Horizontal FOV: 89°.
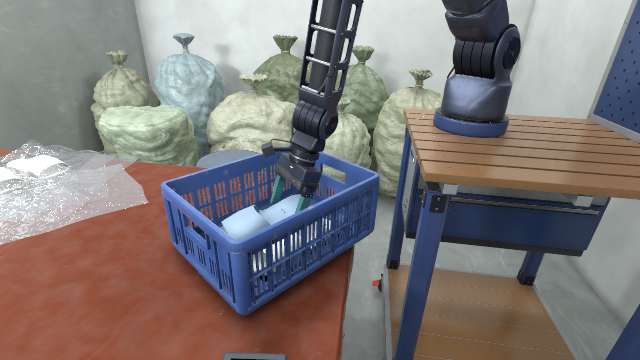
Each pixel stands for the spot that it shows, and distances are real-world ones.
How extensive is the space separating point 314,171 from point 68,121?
2376 mm

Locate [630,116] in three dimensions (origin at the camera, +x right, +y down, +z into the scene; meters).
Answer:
(0.864, -0.177, 0.917)

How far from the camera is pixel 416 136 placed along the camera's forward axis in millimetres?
880

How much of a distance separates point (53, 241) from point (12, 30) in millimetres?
1856

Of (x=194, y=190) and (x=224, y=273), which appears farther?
(x=194, y=190)

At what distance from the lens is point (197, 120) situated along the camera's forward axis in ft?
7.983

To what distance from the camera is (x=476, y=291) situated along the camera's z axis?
1306 mm

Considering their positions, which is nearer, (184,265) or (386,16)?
(184,265)

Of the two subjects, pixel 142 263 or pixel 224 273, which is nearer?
pixel 224 273

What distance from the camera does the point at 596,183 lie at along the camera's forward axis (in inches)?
25.40

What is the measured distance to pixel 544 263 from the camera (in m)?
1.719

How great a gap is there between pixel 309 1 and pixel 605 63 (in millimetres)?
1972

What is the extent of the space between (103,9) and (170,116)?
135.9cm

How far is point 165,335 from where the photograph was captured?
1.855ft

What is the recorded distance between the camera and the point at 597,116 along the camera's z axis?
1.044m

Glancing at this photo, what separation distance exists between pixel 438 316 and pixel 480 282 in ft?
0.955

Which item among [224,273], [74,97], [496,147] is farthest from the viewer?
[74,97]

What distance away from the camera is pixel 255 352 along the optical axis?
541 mm

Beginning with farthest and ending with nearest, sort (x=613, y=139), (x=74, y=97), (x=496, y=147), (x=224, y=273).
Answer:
(x=74, y=97)
(x=613, y=139)
(x=496, y=147)
(x=224, y=273)

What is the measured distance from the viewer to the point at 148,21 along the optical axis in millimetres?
2859

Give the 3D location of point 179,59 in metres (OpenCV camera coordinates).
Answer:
(-1.001, -0.859, 2.347)

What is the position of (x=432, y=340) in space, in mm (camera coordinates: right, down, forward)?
(375, 536, 1099)

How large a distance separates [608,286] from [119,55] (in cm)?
316.3
